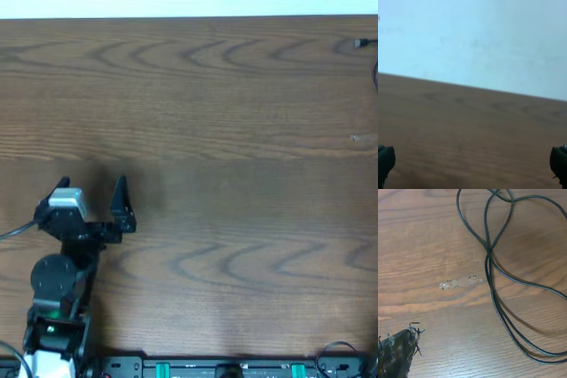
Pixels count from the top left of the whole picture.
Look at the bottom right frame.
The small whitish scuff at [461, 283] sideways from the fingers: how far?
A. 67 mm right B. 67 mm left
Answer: B
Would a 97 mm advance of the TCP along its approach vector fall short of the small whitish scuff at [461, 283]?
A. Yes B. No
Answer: A
